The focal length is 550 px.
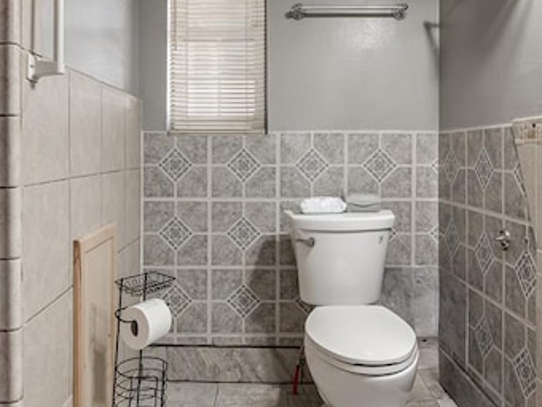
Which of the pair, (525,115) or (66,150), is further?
(525,115)

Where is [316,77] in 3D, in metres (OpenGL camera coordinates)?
(0.21, 0.60, -2.57)

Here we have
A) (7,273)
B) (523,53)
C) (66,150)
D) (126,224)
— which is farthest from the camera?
(126,224)

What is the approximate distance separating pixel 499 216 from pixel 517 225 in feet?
0.44

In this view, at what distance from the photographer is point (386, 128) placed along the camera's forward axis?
8.59ft

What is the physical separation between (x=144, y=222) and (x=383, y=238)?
1.10 meters

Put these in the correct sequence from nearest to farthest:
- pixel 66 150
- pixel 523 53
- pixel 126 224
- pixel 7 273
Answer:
pixel 7 273 < pixel 66 150 < pixel 523 53 < pixel 126 224

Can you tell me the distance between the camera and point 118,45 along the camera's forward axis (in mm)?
2147

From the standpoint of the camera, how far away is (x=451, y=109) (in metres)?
2.46

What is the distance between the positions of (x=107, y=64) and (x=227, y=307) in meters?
1.27

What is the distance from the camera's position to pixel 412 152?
8.62 feet

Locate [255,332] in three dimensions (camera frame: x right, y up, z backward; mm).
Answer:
(-76, -599, -2656)

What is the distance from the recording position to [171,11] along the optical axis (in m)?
2.53

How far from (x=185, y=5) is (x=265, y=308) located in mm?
1497

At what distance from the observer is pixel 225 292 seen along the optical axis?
264 centimetres

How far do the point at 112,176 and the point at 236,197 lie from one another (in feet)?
2.32

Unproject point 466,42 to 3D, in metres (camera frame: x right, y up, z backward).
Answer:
(0.81, 0.68, -2.27)

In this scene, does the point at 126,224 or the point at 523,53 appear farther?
the point at 126,224

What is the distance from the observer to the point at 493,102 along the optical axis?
203cm

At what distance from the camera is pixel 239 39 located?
101 inches

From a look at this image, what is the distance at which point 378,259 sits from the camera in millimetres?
2373

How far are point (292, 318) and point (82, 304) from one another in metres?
1.21
